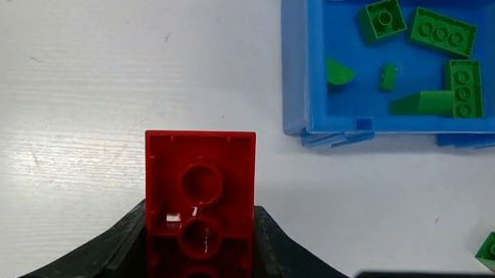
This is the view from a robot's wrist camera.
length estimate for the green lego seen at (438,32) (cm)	6.3
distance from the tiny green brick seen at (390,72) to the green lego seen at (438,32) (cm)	6.7
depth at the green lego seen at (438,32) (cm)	37.5
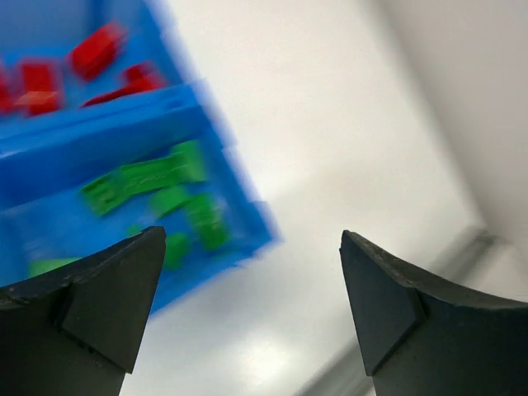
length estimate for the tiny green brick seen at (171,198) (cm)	4.2
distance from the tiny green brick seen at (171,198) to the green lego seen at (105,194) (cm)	6.7
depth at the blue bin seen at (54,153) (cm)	24.2
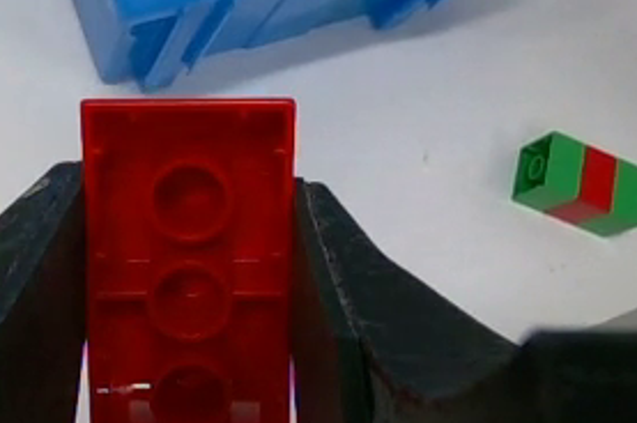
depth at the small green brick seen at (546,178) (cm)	45.2
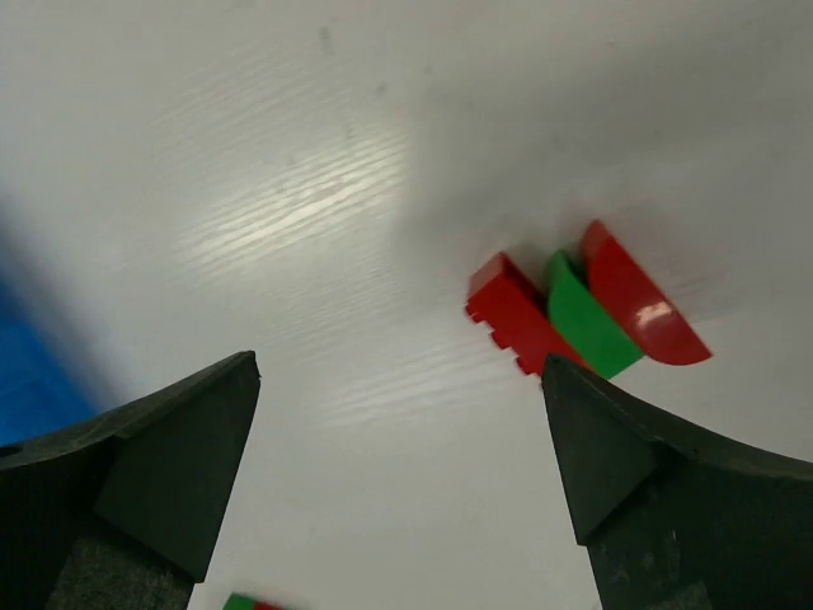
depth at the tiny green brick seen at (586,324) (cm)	19.3
